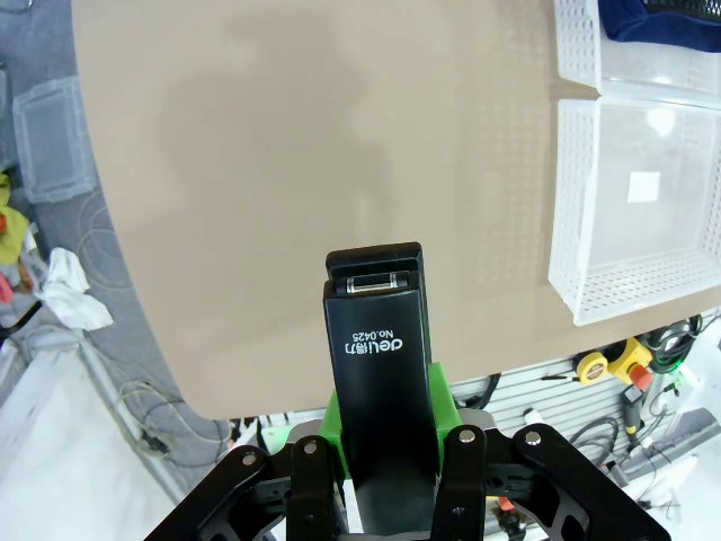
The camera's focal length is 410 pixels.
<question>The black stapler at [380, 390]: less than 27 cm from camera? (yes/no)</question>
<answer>yes</answer>
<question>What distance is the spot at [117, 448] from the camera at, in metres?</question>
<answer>about 1.421 m</answer>
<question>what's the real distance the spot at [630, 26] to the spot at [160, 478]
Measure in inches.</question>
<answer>about 86.1 in</answer>
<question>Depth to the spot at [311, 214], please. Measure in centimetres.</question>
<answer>about 35.4 cm</answer>
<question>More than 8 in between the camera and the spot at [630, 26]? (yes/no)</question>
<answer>yes</answer>
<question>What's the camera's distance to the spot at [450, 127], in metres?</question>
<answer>about 0.332 m</answer>
